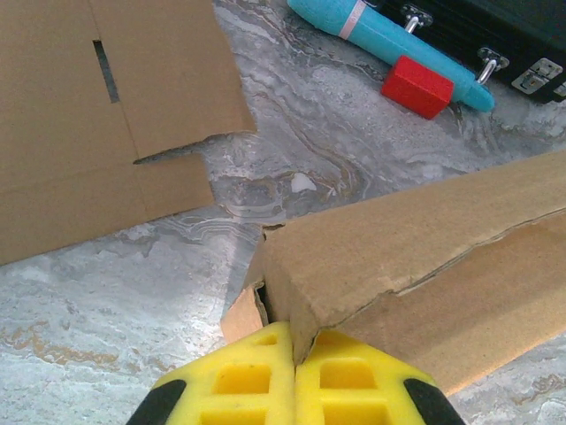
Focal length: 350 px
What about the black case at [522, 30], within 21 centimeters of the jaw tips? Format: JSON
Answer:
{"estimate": false}
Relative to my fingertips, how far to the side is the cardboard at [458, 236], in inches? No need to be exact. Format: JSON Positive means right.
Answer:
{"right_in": 2}
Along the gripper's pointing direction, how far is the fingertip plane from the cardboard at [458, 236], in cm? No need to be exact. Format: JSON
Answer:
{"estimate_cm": 2}
